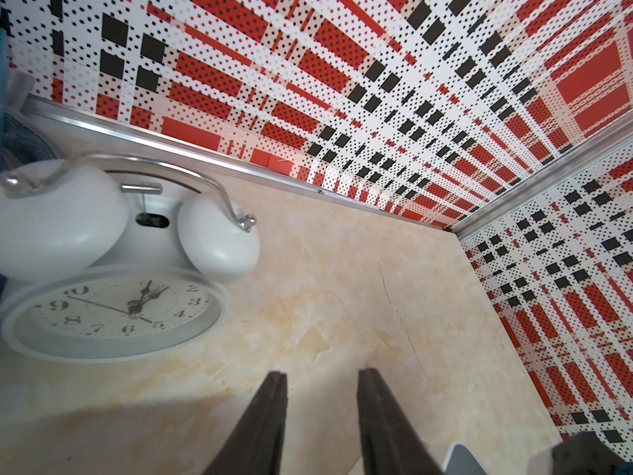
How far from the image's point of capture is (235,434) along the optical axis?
0.066m

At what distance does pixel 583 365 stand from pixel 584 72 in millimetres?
513

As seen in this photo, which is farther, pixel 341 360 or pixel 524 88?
pixel 524 88

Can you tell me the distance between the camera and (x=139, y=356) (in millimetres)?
183

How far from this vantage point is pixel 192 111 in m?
0.330

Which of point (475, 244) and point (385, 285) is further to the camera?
point (475, 244)

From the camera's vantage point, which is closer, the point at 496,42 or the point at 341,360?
the point at 341,360

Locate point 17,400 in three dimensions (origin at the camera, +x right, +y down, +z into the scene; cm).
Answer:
(-17.3, 8.8, 15.8)

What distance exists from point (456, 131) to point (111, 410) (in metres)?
0.542

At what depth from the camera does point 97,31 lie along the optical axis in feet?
0.816

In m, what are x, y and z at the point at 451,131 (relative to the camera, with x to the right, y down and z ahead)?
(0.231, -0.169, 0.451)

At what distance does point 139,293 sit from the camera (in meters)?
0.148

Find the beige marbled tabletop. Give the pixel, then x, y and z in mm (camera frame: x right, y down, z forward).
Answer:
[347,287], at (43, 63, 363)

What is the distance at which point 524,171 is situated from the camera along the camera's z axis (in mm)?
587

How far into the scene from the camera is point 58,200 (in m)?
0.101

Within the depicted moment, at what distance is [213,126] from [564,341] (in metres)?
0.773

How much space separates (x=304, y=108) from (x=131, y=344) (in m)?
0.313

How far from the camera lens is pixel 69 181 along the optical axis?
0.104m
